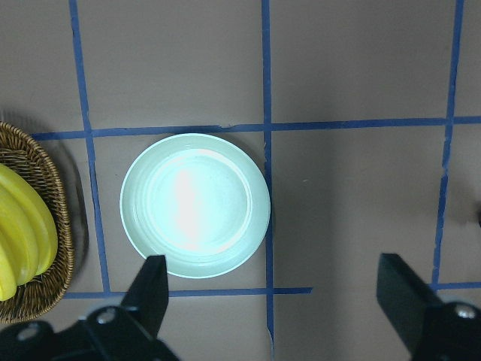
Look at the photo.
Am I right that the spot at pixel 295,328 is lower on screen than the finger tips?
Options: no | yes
yes
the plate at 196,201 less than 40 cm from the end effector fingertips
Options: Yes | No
Yes
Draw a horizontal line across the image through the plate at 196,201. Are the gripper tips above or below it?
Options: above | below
below
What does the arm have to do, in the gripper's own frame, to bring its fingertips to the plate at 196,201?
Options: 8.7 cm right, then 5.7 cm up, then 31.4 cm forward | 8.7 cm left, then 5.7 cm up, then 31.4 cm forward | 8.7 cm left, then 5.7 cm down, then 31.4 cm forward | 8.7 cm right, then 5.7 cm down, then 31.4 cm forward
8.7 cm left, then 5.7 cm down, then 31.4 cm forward
